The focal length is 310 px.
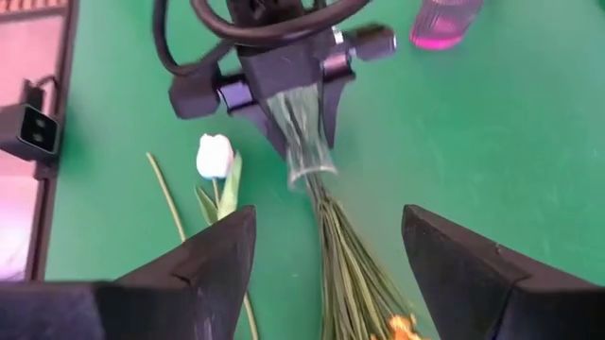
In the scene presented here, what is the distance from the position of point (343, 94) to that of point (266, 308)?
9.90 inches

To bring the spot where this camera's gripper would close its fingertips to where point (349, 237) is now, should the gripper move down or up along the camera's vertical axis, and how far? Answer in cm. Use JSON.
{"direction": "down", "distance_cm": 5.1}

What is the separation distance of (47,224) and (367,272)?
1.108 feet

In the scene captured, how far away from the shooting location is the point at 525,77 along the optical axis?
1.230 ft

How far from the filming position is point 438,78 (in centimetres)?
37.8

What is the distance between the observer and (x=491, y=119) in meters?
0.35

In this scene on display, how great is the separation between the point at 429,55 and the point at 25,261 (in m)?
0.51

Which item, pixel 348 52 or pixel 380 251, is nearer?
pixel 348 52

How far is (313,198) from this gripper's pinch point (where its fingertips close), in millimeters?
214

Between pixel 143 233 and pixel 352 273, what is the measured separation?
217 mm

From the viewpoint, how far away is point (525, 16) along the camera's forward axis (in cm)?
41.1

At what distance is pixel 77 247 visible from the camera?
1.034ft

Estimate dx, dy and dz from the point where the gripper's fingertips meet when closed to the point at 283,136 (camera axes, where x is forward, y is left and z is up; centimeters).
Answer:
(16.5, 2.7, 4.6)

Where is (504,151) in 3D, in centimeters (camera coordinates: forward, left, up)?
(34.0, -22.5, 1.8)

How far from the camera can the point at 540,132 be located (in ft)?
1.14

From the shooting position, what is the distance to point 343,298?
0.918ft

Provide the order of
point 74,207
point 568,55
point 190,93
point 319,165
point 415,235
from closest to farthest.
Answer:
point 415,235
point 190,93
point 319,165
point 74,207
point 568,55

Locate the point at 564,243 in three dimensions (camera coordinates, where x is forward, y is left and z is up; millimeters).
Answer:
(302, -261, -75)

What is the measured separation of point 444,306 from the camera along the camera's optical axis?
8.2cm

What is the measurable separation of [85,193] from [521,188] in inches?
18.60

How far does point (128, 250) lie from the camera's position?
0.31 metres

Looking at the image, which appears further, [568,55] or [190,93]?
[568,55]

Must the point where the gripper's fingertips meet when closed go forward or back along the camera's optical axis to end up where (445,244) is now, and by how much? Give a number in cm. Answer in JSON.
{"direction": "back", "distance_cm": 2.8}

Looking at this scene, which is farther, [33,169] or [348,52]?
[33,169]

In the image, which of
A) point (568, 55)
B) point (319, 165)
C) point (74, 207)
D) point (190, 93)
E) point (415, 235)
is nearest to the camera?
point (415, 235)

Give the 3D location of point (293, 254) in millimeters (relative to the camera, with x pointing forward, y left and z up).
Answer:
(306, 8, -86)

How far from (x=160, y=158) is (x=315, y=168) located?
185 mm
